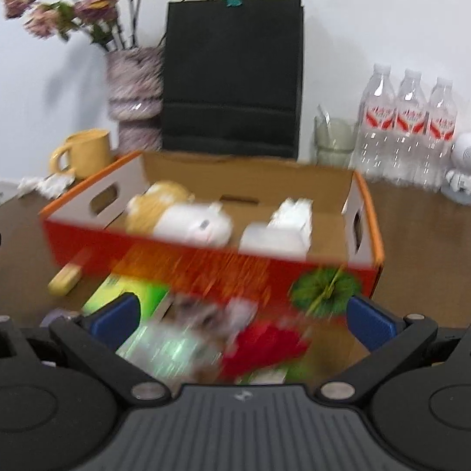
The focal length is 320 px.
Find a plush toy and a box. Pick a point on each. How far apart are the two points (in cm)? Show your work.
Plush toy: at (165, 213), depth ≈ 34.3 cm
Box: at (86, 211), depth ≈ 36.6 cm
Gap across the image ≈ 11.0 cm
Depth gap = 36.6 − 34.3 = 2.3 cm
Total distance = √(gap across the image² + depth gap²) = √(11.0² + 2.3²) = 11.2 cm
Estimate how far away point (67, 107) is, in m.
0.761
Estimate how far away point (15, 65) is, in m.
0.740
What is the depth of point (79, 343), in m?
0.070
